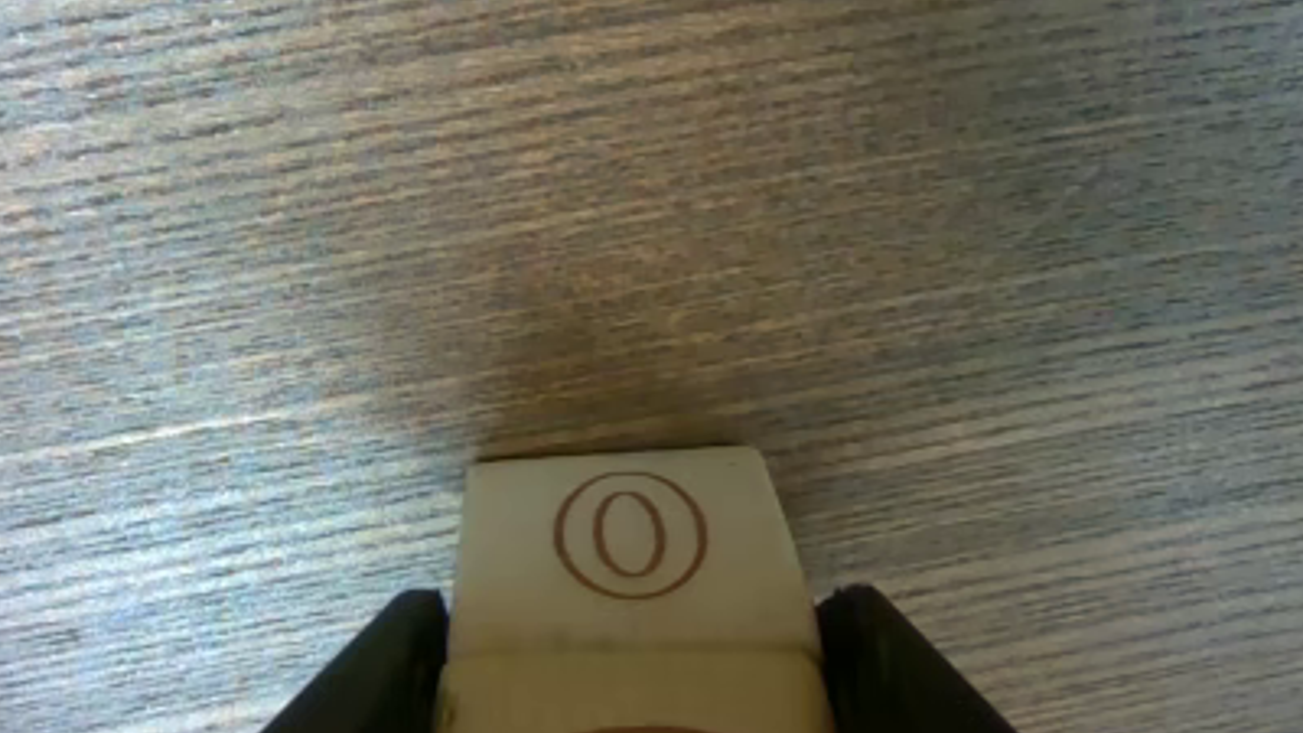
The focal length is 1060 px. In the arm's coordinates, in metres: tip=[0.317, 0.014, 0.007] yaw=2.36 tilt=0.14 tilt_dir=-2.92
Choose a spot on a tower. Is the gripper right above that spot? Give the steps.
Tower: at (620, 539)
Spot straight below the gripper: (623, 518)
Error right in the image ≈ -0.001 m
Error up in the image ≈ 0.011 m
Image right, in the arm's axes = (cos(yaw), sin(yaw)) = (cos(2.36), sin(2.36)) = (-0.710, 0.704)
Image up, in the arm's axes = (-sin(yaw), cos(yaw)) = (-0.704, -0.710)
Move = error right · image right + error up · image up = -0.001 · (-0.710, 0.704) + 0.011 · (-0.704, -0.710) = (-0.007, -0.009) m
New position = tip + move = (0.317, 0.014) + (-0.007, -0.009) = (0.310, 0.005) m
Length of the move = √((-0.007)² + (-0.009)²) = 0.011 m
Lined up (within 0.02 m)? 0.011 < 0.02, so yes
